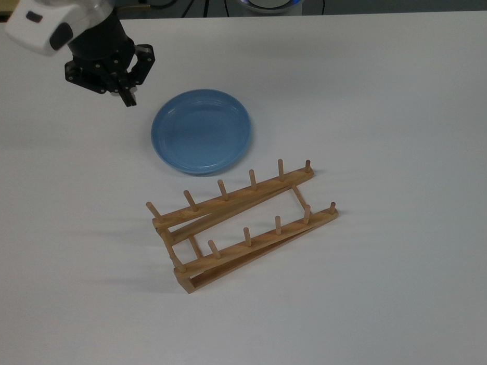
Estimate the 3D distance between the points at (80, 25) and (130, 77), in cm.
15.1
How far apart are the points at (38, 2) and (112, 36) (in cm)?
9.0
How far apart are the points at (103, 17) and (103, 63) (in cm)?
9.8
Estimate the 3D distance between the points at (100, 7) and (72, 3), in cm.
3.4
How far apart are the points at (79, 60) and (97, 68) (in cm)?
2.4
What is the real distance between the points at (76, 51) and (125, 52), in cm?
6.5
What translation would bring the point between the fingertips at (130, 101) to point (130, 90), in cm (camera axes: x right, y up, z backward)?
1.1, 1.2, 2.9
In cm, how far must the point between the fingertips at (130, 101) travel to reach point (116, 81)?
4.7
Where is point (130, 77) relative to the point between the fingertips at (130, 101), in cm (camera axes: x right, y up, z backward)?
1.7, 2.8, 4.5
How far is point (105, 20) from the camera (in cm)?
58.5
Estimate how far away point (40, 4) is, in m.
0.529
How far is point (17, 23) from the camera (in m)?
0.528
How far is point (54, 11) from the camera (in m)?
0.524
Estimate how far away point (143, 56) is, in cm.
66.9
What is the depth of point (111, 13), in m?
0.591
